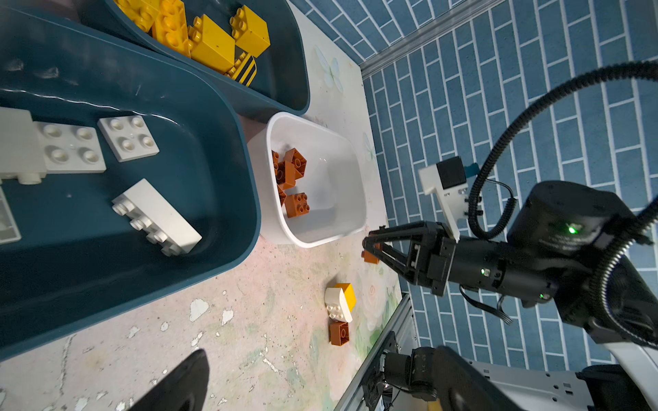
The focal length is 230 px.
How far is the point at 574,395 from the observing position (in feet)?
1.133

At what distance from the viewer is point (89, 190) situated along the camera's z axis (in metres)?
0.182

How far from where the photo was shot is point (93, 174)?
0.604ft

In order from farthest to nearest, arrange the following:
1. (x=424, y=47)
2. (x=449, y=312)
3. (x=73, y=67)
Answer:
(x=449, y=312) > (x=424, y=47) > (x=73, y=67)

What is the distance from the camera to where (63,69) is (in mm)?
156

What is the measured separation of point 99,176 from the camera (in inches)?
7.36

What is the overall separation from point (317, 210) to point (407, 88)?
1.790 feet

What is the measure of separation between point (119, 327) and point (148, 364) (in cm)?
4.1

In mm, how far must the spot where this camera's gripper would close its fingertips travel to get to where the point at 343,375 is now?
408

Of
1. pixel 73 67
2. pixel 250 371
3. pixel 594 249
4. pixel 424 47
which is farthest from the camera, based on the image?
pixel 424 47

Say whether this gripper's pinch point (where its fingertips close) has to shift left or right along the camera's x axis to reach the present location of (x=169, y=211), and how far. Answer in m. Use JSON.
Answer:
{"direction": "left", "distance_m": 0.128}

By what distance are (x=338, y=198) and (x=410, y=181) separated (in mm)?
399

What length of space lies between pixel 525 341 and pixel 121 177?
93.1 cm

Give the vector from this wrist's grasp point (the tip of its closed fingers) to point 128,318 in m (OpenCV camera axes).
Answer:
(-0.161, 0.024, 0.099)

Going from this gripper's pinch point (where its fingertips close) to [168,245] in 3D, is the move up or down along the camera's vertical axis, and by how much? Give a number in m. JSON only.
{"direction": "up", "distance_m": 0.033}

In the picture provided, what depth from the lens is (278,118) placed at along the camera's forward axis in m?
0.278

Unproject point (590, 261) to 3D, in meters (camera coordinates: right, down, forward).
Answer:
(0.226, 0.030, 0.193)

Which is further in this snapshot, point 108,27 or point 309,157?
point 309,157

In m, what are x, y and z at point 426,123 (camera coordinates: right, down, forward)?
(0.325, -0.285, 0.704)

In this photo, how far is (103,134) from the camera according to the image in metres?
0.191

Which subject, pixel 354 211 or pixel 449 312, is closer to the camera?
pixel 354 211

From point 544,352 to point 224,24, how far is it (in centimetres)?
98.2

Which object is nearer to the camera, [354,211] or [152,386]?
[152,386]

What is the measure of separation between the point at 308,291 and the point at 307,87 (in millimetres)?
298

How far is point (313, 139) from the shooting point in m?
0.382

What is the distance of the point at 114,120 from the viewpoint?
7.48 inches

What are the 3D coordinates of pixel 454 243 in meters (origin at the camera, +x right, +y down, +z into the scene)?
(0.145, 0.021, 0.249)
